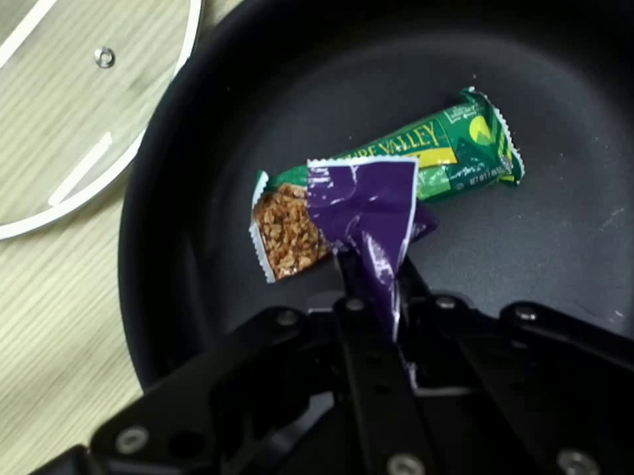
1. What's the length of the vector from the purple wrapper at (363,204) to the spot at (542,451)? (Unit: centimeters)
9.3 cm
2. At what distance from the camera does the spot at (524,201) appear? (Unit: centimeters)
25.9 cm
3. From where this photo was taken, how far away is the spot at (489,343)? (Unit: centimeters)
10.4 cm
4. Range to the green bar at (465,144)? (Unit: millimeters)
233 mm
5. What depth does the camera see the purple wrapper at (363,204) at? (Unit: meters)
0.155 m
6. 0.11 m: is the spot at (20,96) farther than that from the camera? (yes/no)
yes
